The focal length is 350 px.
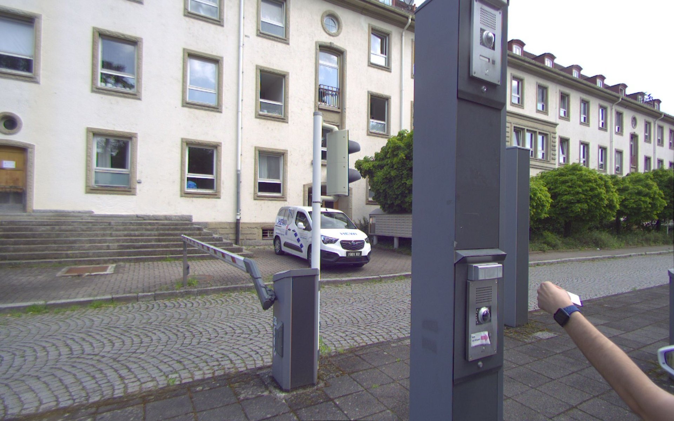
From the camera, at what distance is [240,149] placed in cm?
1493

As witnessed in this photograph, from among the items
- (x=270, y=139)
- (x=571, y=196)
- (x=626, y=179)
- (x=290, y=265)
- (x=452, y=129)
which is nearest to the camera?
(x=452, y=129)

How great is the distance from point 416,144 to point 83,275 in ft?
30.7

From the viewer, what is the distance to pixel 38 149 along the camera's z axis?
11655 mm

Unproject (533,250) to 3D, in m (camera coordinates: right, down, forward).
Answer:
(8.98, 1.68, 16.01)

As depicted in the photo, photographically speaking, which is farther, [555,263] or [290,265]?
[555,263]

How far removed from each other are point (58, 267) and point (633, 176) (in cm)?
2939

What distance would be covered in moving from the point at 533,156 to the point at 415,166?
1089 inches

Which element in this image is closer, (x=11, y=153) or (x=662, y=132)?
(x=11, y=153)

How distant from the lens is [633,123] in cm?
3338

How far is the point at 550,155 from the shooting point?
26.2 m

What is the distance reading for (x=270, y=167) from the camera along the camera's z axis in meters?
18.4

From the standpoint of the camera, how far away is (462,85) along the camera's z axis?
4.02 ft

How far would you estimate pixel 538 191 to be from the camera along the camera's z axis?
625 inches

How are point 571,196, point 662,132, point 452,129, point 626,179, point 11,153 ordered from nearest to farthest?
point 452,129 < point 11,153 < point 571,196 < point 626,179 < point 662,132

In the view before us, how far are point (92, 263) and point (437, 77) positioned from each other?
10817 mm

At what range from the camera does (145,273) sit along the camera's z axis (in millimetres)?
8402

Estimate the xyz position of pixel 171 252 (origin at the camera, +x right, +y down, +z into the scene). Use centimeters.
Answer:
(-510, 115, 1045)

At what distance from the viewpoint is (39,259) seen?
351 inches

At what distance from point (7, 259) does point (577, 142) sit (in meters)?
34.7

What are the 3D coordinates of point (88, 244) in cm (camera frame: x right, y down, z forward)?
(-719, 87, 989)

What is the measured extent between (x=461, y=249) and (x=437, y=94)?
14076mm
